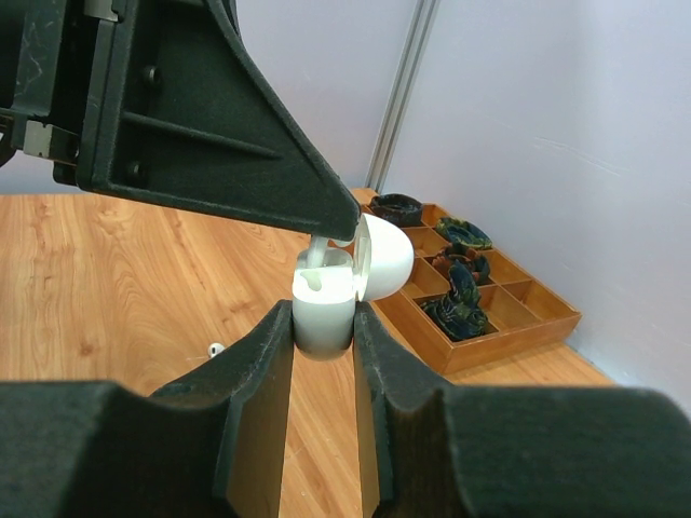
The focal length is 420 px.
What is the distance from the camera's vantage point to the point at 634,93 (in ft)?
1.744

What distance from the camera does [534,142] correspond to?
65.3 cm

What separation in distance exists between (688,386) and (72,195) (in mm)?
893

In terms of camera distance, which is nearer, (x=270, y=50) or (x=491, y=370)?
(x=491, y=370)

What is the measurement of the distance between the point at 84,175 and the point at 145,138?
2.1 cm

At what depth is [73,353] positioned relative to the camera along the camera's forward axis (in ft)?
1.316

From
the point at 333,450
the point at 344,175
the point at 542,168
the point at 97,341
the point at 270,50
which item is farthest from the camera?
the point at 344,175

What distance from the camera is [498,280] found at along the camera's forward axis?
2.272ft

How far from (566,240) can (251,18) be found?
60.2 centimetres

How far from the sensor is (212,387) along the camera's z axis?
75 mm

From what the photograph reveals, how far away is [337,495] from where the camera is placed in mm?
345

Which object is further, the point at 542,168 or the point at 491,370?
the point at 542,168

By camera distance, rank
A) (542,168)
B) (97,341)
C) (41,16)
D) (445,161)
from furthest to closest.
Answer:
(445,161) → (542,168) → (97,341) → (41,16)

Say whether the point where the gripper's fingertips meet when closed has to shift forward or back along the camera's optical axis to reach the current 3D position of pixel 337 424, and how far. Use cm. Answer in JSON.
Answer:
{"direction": "forward", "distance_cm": 25.6}

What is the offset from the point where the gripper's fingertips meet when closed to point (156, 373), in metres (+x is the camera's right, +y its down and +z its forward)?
(-0.174, 0.094, 0.255)

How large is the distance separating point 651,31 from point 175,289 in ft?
2.173

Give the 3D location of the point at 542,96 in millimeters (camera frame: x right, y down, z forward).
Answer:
(305, -243, 634)

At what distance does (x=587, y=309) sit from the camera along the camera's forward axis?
0.615 m

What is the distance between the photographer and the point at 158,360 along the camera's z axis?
41.8 centimetres

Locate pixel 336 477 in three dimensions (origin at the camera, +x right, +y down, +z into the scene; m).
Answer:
(-0.005, 0.190, 0.359)

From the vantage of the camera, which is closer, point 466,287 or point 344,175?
point 466,287

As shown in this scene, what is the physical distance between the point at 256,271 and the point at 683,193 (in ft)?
1.795

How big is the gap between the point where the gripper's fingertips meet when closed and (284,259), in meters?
0.487

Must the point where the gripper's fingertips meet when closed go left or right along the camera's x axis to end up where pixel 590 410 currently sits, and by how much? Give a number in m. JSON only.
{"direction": "right", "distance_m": 0.026}

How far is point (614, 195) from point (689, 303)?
0.529 ft

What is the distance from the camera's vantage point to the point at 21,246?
0.513 m

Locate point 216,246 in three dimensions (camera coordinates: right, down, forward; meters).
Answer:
(-0.184, -0.014, 0.614)
